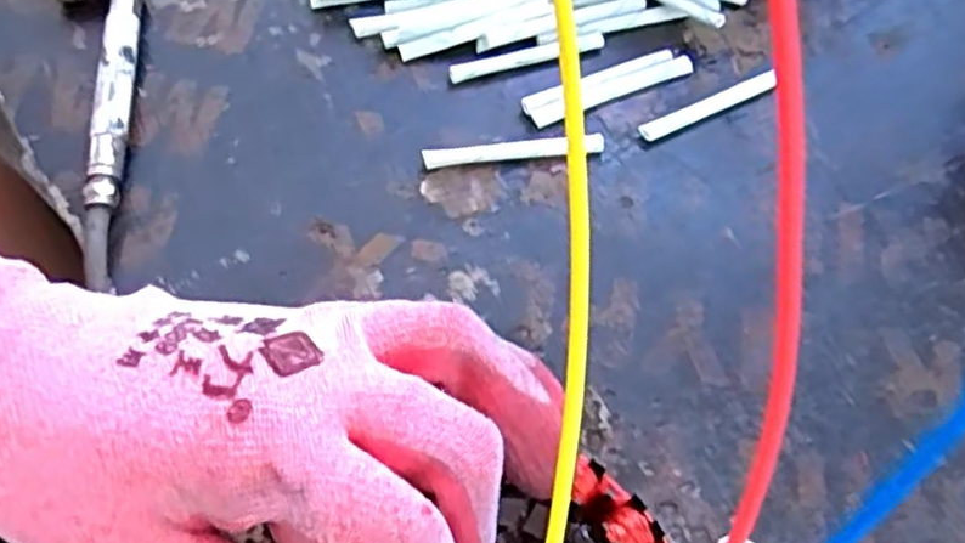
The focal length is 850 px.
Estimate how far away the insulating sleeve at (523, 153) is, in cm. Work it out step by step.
Endpoints: (422, 161), (604, 145)
Physical span ≈ 6.5 cm
Span in the image = √((604 − 422)² + (161 − 145)²) = 183 px
Depth = focal length × physical span / span in the image = 850 × 6.5 / 183 = 30.2 cm
